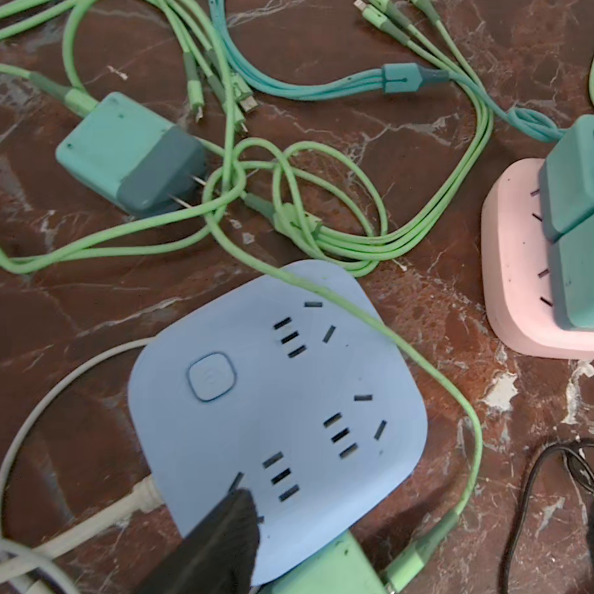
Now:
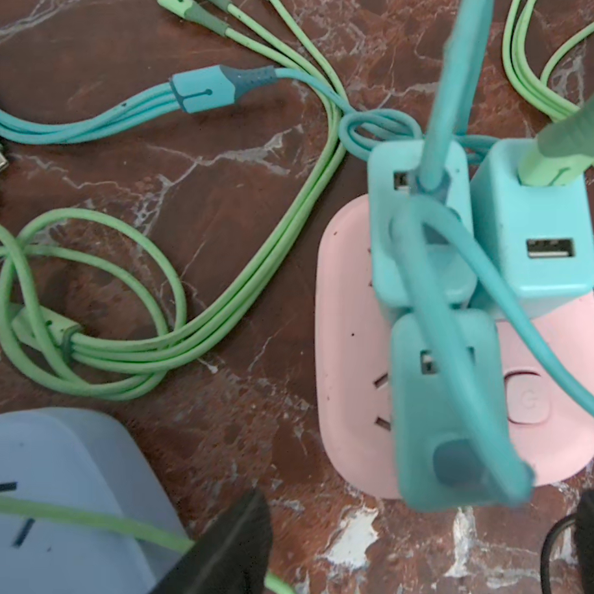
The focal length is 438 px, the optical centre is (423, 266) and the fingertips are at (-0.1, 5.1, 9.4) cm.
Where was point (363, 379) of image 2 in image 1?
[531, 271]
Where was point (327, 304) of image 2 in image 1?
[505, 222]
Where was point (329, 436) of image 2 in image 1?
[509, 305]
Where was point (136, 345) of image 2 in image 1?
[359, 239]
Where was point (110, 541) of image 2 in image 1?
[385, 346]
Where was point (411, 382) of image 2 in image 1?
out of view
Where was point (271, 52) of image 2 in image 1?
[437, 61]
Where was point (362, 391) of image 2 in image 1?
[530, 279]
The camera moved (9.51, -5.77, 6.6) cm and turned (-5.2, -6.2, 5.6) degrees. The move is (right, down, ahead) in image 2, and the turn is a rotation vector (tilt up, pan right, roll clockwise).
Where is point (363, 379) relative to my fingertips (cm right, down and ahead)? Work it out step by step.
Match in image 1: (531, 271)
Lens distortion: small
Without the rotation = (531, 271) rotated by (5.2, 6.2, -5.6) degrees = (581, 217)
Shift in x = 581 − 363 = 218 px
Pixels from centre = 581 − 423 = 158 px
Depth = (focal length × move right − pixels from centre × move ahead) / shift = (438 × 9.51 − 158 × 6.6) / 218 = (4165.38 − 1042.8) / 218 = 3122.58 / 218 = 14.3 cm
Right of the camera ≈ -2.0 cm
Down from the camera ≈ 3.5 cm
From the fingertips = (right, down, depth) − fingertips = (-2.0, 3.5, 14.3) − (-0.1, 5.1, 9.4) = (-1.9, -1.6, 4.9) cm
Would the fingertips close on that exact spot? no
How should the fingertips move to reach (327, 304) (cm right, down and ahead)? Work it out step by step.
Match in image 1: (505, 222)
Lens distortion: small
Without the rotation = (505, 222) rotated by (5.2, 6.2, -5.6) degrees = (550, 169)
Shift in x = 550 − 327 = 223 px
Pixels from centre = 550 − 423 = 127 px
Depth = (focal length × move right − pixels from centre × move ahead) / shift = (438 × 9.51 − 127 × 6.6) / 223 = (4165.38 − 838.2) / 223 = 3327.18 / 223 = 14.9 cm
Right of the camera = (x − centre x) × depth / focal length = (327 − 423) × 14.9 / 438 = -3.3 cm
Down from the camera = (y − centre y) × depth / focal length = (304 − 266) × 14.9 / 438 = 1.3 cm
From the fingertips = (right, down, depth) − fingertips = (-3.3, 1.3, 14.9) − (-0.1, 5.1, 9.4) = (-3.2, -3.8, 5.5) cm
Would the fingertips close on that exact spot? no
